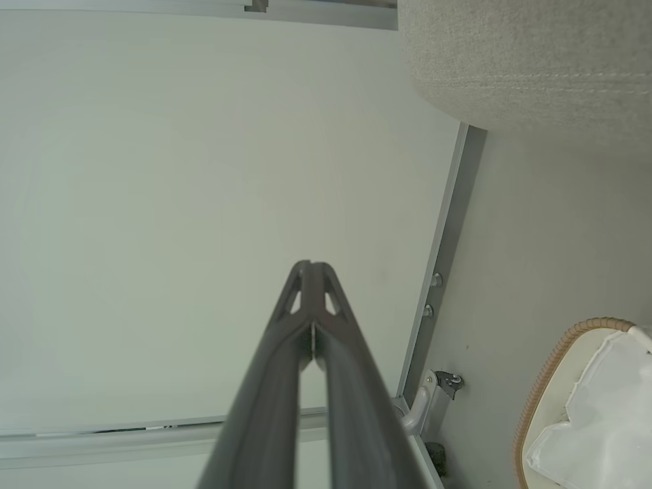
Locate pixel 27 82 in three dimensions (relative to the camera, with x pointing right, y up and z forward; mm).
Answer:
(-498, 272, 501)

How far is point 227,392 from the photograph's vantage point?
89.0cm

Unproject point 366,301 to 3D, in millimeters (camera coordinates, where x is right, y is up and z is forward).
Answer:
(99, -143, 839)

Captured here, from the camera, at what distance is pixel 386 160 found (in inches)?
27.07

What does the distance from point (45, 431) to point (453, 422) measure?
3.608 ft

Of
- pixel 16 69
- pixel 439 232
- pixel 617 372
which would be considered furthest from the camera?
pixel 439 232

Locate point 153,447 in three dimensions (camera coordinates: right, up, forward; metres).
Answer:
(-0.473, -0.560, 0.872)

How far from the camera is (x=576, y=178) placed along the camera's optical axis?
21.05 inches

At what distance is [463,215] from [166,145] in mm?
672

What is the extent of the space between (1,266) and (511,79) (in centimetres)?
90.0

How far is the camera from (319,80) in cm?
59.7

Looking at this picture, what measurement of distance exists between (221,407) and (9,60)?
0.897 metres

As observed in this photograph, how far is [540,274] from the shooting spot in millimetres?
603

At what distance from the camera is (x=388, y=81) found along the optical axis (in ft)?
2.039

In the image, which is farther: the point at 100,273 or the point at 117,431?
the point at 117,431

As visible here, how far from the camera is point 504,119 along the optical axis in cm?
27.1

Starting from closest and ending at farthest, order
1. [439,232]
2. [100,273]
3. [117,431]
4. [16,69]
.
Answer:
1. [16,69]
2. [100,273]
3. [439,232]
4. [117,431]

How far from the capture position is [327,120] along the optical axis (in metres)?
0.631

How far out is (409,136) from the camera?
2.214 feet

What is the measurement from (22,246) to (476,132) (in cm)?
97.2

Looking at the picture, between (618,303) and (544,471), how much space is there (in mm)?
246

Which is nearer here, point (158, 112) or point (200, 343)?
point (158, 112)

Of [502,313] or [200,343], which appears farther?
[200,343]
